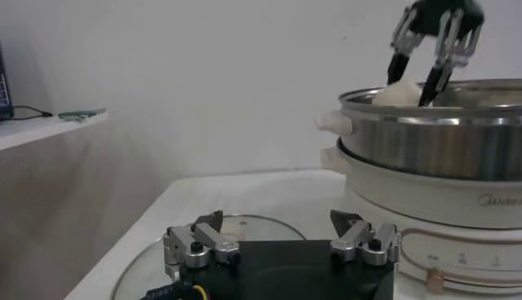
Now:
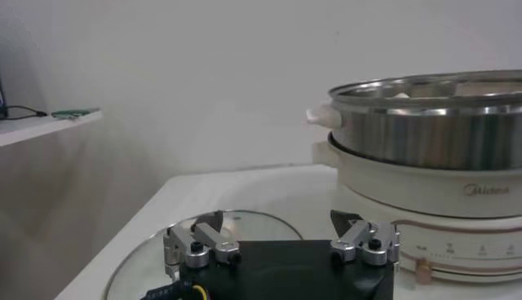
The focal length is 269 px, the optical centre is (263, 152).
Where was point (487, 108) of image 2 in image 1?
[500, 119]
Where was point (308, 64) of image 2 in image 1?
[315, 69]
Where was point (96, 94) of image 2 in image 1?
[102, 96]
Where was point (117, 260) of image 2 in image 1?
[122, 264]
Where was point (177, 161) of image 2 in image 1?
[181, 163]
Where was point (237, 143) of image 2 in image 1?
[242, 146]
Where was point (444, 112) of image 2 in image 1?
[457, 121]
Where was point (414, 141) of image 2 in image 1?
[427, 150]
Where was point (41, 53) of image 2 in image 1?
[48, 55]
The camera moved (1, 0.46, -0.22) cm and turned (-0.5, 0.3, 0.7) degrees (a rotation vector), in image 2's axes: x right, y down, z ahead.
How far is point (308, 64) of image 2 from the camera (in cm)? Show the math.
In image 1: (315, 69)
Lens distortion: small
Without the rotation = (315, 69) rotated by (0.5, -0.3, -0.7) degrees = (313, 66)
Parallax in x = 313 - 308 = 5 px, too small to triangulate
Depth by eye ≈ 65.8 cm
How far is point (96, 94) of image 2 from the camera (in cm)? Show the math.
In image 1: (102, 96)
Lens distortion: small
Without the rotation = (102, 96) rotated by (0.5, -0.3, -0.7) degrees = (99, 95)
Parallax in x = 99 - 96 = 3 px, too small to triangulate
Depth by eye ≈ 71.4 cm
